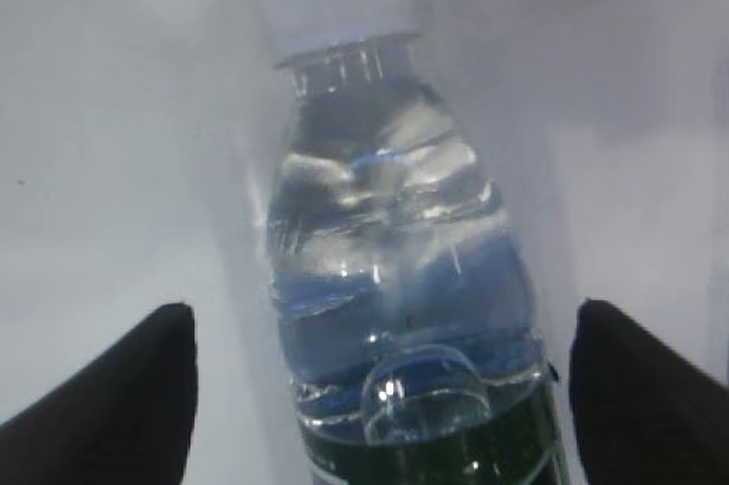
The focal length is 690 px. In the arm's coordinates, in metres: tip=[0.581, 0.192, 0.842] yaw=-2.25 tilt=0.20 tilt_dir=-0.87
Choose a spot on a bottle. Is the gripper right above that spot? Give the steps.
Bottle: pixel (401, 289)
Where the gripper would land: (380, 313)
Offset right in the picture ≈ 0.005 m
Offset up in the picture ≈ 0.005 m
Picture right, in the arm's axes = (cos(yaw), sin(yaw)) = (cos(-2.25), sin(-2.25)) = (-0.628, -0.778)
Picture up, in the arm's axes = (-sin(yaw), cos(yaw)) = (0.778, -0.628)
Move = offset right × picture right + offset up × picture up = 0.005 × (-0.628, -0.778) + 0.005 × (0.778, -0.628) = (0.001, -0.007) m
New position = tip + move = (0.581, 0.192) + (0.001, -0.007) = (0.582, 0.185) m
Distance to move = √(0.001² + (-0.007)²) = 0.007 m
Lined up (within 0.02 m)? 0.007 < 0.02, so yes
